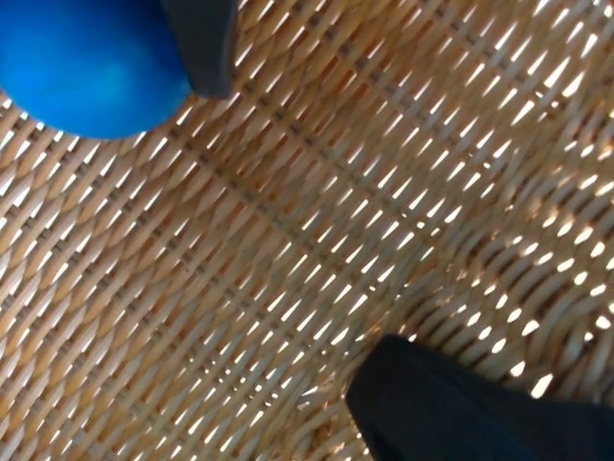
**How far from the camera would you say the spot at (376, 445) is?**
~13.9 centimetres.

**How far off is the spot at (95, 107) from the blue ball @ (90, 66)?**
~0.8 centimetres.

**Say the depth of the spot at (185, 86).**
~11.8 centimetres.

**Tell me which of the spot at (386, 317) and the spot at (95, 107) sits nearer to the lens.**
The spot at (95, 107).

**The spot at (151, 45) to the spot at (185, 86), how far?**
~1.3 centimetres.

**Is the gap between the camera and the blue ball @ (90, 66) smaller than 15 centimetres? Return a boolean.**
True

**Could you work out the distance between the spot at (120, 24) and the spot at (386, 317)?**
~10.4 centimetres.

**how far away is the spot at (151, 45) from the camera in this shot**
~10.6 centimetres.

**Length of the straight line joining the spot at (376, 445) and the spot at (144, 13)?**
~10.7 centimetres.

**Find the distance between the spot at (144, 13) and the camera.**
~10.5 centimetres.

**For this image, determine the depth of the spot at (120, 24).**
~10.3 centimetres.

